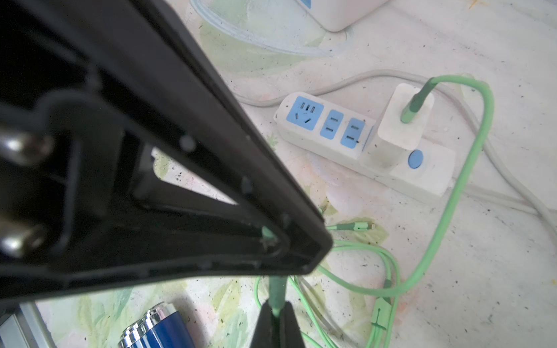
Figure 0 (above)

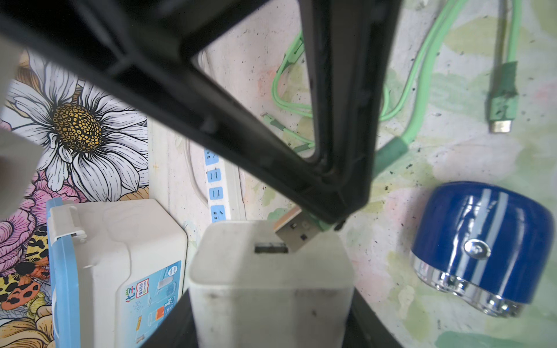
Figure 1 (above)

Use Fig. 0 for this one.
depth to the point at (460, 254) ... 0.221 m.
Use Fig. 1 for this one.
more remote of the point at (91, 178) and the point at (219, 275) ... The point at (91, 178).
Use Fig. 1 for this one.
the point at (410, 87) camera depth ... 0.156 m.
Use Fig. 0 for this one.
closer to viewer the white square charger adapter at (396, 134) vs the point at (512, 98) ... The white square charger adapter at (396, 134).
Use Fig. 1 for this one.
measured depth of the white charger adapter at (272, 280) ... 0.064 m.
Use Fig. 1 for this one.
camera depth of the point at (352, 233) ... 0.189 m.
